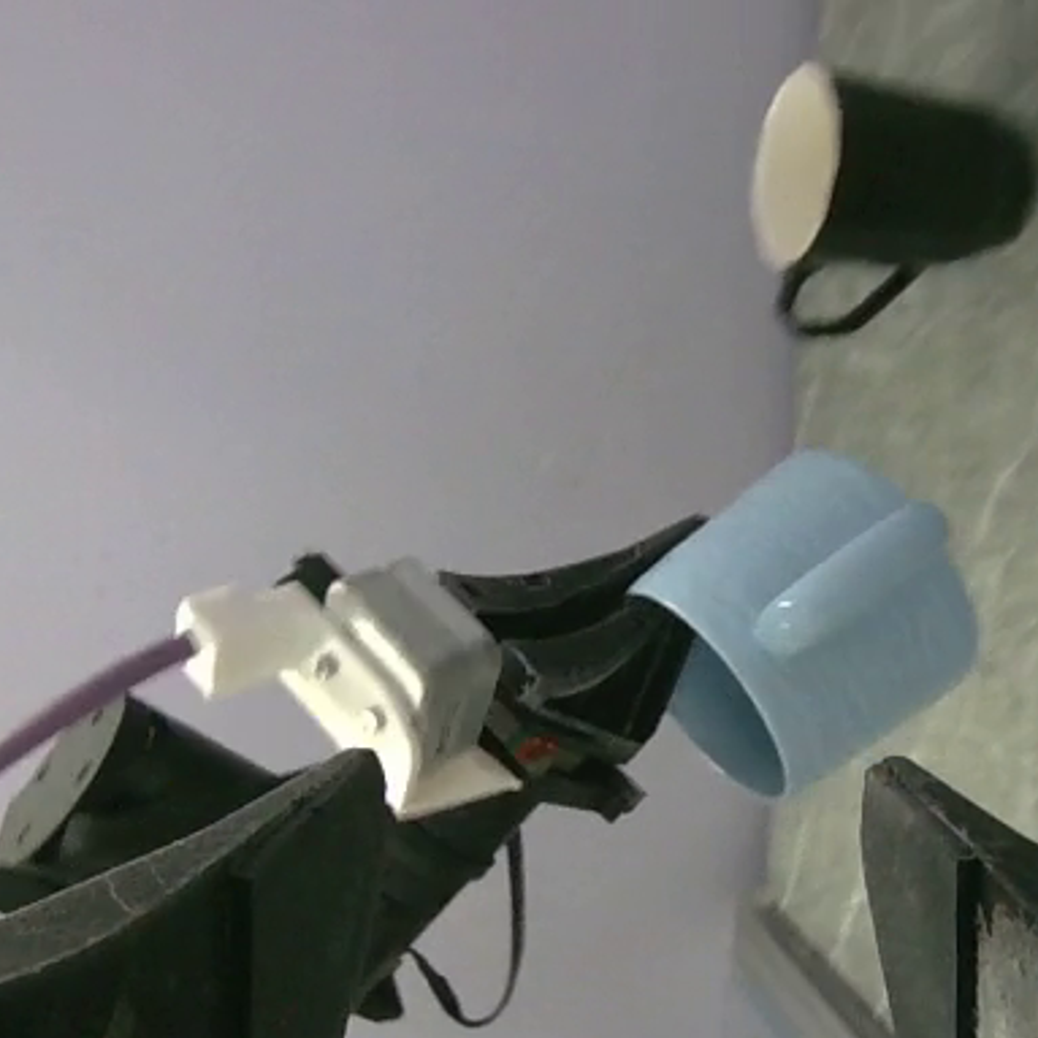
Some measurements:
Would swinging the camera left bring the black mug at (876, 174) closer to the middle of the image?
no
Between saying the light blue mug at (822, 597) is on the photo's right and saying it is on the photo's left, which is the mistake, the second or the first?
the second
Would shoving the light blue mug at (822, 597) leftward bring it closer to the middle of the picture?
yes
